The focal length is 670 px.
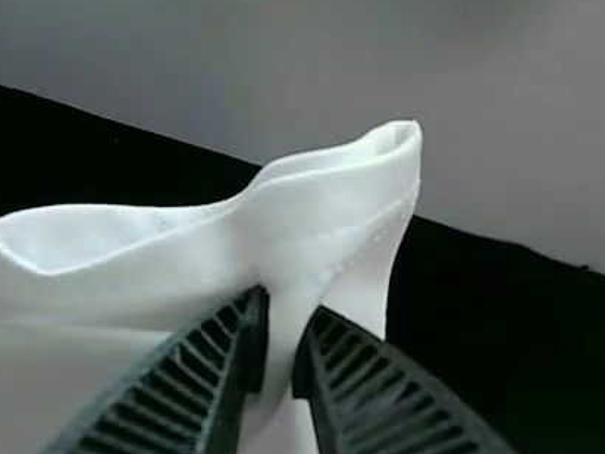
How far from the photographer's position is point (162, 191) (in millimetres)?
447

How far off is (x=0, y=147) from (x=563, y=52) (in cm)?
36.0

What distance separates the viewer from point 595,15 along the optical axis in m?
0.363

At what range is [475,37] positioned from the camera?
1.261ft

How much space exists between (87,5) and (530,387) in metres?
0.362

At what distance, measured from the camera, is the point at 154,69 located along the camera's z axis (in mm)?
447

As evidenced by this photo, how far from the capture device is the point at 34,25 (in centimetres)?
45.1

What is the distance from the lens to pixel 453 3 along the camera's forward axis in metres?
0.378

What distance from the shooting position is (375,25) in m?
0.395

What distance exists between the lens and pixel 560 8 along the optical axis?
14.36 inches

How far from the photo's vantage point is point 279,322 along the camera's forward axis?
0.135 m

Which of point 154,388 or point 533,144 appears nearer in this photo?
point 154,388

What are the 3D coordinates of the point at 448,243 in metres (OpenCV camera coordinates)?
(0.094, 0.010, 0.430)

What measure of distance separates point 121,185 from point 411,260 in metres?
0.197

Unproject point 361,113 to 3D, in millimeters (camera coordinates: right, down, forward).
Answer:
(39, -73, 429)

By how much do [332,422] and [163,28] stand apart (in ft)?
1.249

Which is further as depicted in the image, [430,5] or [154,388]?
[430,5]

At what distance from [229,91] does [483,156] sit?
17.2 cm

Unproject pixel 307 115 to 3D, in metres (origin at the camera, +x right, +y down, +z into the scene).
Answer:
(0.003, -0.074, 0.440)

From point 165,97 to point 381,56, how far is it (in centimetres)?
15.4
